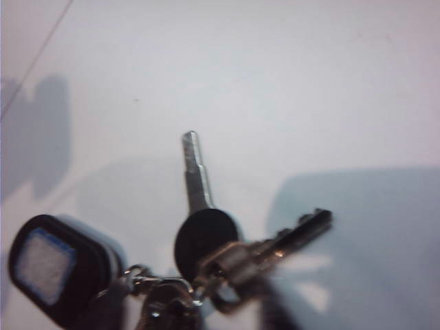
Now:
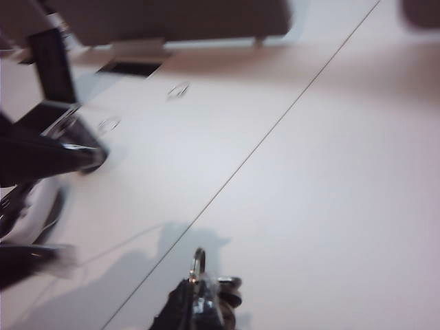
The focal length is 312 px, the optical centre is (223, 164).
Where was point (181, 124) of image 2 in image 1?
out of view
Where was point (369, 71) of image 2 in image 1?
out of view
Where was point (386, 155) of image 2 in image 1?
out of view
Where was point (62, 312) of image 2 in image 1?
out of view
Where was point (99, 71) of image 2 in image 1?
out of view
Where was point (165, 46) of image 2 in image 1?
out of view
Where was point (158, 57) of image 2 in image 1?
out of view
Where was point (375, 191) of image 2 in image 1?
out of view
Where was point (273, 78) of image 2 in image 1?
out of view
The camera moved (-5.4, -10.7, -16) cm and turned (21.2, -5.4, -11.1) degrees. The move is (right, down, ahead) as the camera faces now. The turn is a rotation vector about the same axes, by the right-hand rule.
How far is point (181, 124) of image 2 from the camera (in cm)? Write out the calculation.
Match in image 1: out of view, so can't triangulate
Depth by eye ~ 62.1 cm
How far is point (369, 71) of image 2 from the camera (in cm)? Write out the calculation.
Match in image 1: out of view, so can't triangulate
Depth by eye ~ 47.9 cm
